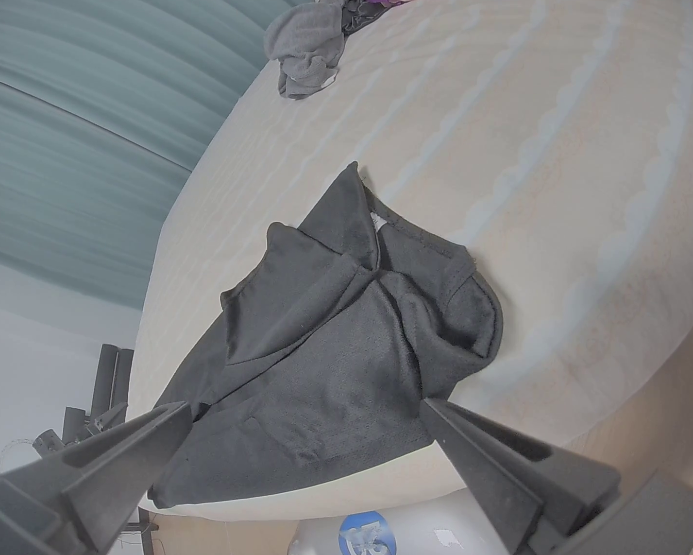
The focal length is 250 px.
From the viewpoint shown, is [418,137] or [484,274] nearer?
[484,274]

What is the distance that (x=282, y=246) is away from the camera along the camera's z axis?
256 mm

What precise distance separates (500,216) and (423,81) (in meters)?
0.182

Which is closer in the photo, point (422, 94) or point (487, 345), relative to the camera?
point (487, 345)

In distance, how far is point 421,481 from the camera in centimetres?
12.2

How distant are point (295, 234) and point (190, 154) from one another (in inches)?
62.73

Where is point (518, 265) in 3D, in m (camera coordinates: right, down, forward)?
(0.097, -0.007, 0.130)

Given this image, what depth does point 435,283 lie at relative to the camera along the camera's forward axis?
154mm

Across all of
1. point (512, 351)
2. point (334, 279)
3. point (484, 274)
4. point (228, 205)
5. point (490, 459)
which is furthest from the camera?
point (228, 205)

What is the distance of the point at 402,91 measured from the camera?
23.8 cm

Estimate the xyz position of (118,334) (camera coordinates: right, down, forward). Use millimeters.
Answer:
(-2112, 541, 1722)

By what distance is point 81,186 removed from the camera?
1058 mm

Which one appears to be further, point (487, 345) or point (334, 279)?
point (334, 279)

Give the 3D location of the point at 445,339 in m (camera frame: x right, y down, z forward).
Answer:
(0.055, 0.034, 0.135)

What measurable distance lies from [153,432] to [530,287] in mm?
176

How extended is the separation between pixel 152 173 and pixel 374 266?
1817 mm

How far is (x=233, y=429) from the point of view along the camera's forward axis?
214 millimetres

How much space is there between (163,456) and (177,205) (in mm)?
1372

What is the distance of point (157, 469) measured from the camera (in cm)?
5.4

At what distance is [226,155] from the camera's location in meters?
0.659

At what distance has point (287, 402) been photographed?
0.187 meters

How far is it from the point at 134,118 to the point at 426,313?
1.807m

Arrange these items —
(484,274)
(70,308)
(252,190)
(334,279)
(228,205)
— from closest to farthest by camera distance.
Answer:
(484,274)
(334,279)
(252,190)
(228,205)
(70,308)
